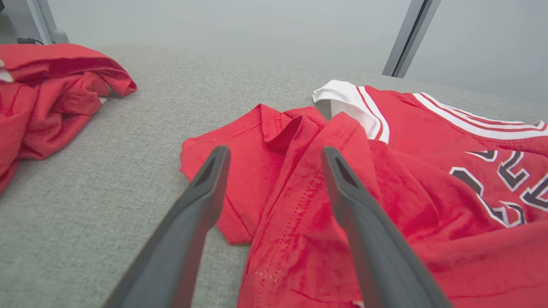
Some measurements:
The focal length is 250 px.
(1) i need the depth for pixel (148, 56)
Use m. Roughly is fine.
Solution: About 0.35 m.
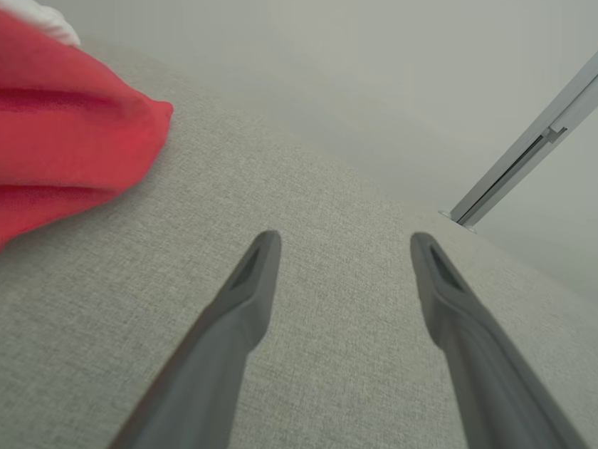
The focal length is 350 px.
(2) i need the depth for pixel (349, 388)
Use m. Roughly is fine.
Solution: About 0.19 m.
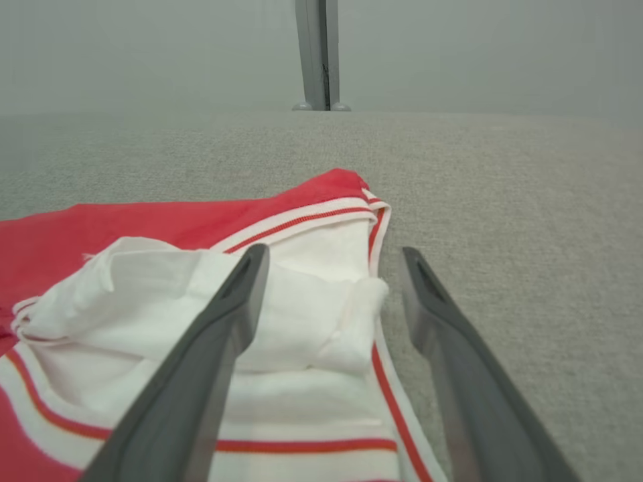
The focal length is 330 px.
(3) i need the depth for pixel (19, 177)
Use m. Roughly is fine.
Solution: About 0.25 m.
